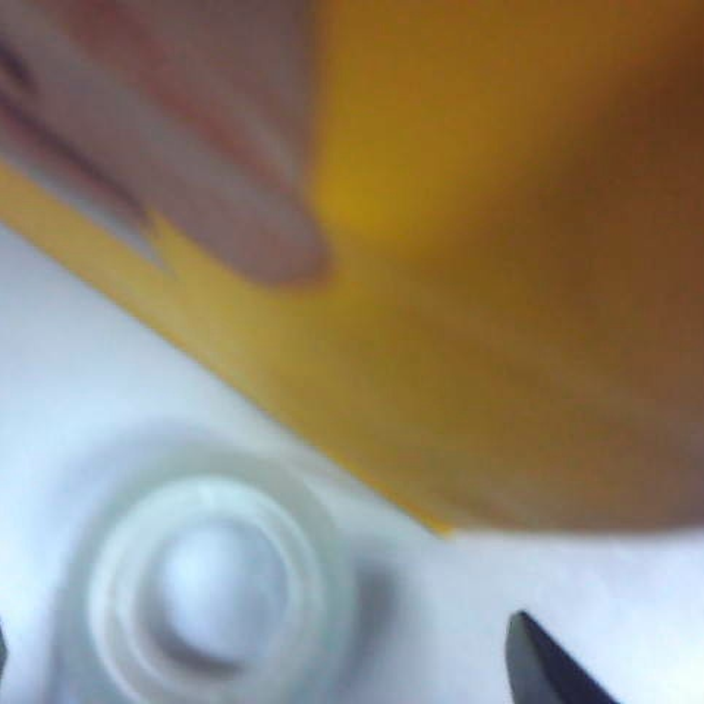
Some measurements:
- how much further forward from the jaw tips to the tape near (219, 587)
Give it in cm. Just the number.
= 2.1
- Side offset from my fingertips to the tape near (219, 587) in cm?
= left by 0.9
